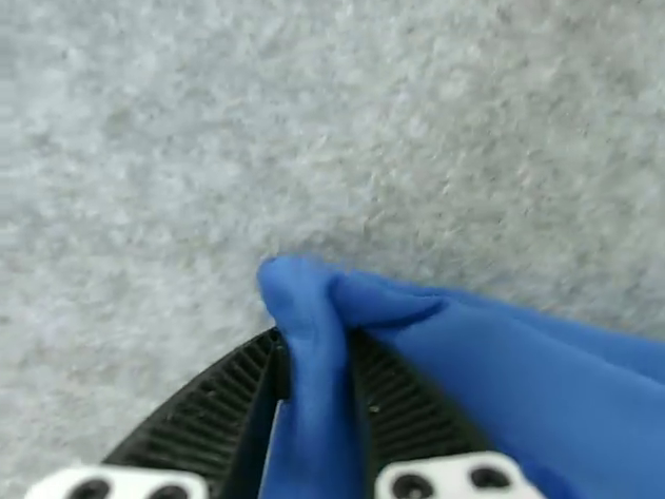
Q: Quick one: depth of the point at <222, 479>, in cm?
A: Around 7.8 centimetres.
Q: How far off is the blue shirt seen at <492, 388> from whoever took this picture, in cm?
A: Around 12.7 centimetres.
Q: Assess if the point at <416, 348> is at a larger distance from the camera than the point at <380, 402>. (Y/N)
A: Y.
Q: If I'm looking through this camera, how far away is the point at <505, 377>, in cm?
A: Around 12.7 centimetres.
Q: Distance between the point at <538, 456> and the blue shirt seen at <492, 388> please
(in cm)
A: Around 2.3 centimetres.
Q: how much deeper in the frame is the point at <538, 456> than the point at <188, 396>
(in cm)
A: Around 3.4 centimetres.
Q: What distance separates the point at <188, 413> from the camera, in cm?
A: Around 9.2 centimetres.
